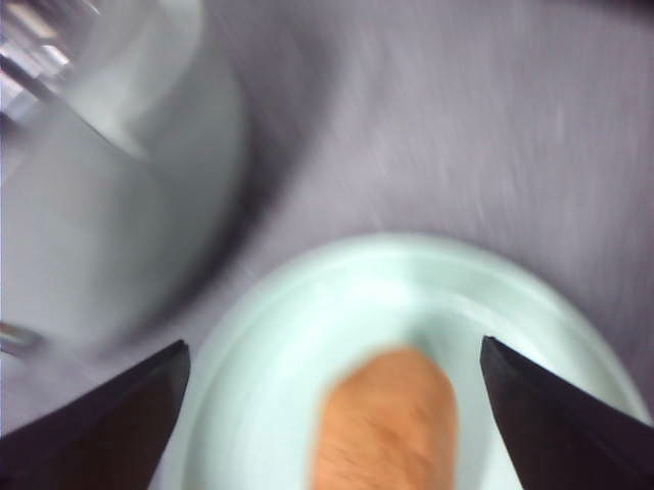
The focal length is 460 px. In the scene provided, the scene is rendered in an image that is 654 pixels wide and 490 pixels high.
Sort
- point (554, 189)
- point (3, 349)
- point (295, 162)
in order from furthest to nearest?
point (295, 162)
point (554, 189)
point (3, 349)

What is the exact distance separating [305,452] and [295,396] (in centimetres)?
2.6

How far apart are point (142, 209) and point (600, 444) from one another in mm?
193

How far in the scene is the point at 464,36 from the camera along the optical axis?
0.956ft

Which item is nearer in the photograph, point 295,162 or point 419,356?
point 419,356

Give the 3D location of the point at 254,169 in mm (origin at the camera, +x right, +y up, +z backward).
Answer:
(-53, 48, -302)

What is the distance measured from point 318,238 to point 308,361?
72 mm

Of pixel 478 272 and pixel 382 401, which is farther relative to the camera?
pixel 478 272

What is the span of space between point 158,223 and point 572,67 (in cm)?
23.8

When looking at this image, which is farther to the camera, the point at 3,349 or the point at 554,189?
the point at 554,189

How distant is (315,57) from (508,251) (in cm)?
19.2

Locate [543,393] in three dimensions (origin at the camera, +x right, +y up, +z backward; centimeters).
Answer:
(4.2, -3.1, -9.5)

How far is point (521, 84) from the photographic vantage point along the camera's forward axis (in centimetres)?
26.6

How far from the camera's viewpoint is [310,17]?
0.341m

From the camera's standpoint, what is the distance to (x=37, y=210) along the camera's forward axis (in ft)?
0.581

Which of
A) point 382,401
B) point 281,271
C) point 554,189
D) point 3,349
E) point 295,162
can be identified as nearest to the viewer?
point 382,401

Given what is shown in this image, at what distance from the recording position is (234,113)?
258mm

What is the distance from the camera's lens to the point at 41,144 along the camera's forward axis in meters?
0.167

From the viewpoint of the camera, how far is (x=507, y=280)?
0.202 m

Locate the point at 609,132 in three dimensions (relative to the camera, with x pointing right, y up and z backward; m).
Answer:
(0.141, 0.058, -0.240)

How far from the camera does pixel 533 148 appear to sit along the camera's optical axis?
0.249 meters

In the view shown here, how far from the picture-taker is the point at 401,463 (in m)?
0.157

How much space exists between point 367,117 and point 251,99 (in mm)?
91
